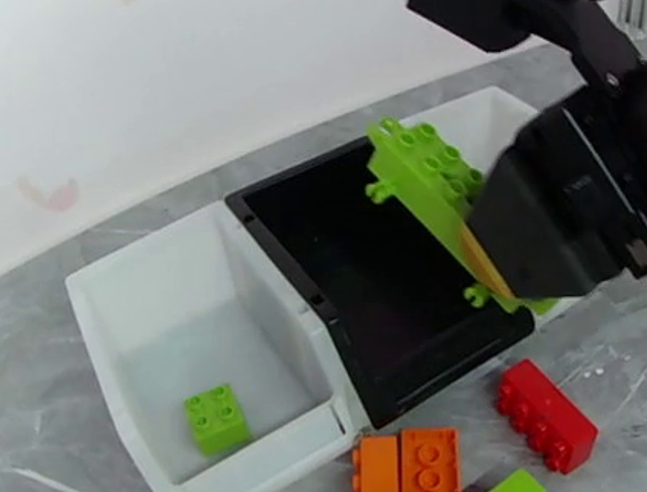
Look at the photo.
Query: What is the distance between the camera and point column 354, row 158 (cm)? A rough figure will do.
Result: Depth: 46cm.
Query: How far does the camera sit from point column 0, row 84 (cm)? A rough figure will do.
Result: 49cm or so.
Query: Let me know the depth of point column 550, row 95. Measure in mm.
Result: It's about 640mm away.
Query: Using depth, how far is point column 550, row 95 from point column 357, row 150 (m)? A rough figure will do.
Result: approx 0.29m
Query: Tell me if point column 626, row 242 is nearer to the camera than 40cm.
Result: Yes.
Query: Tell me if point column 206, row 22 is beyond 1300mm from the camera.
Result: No.
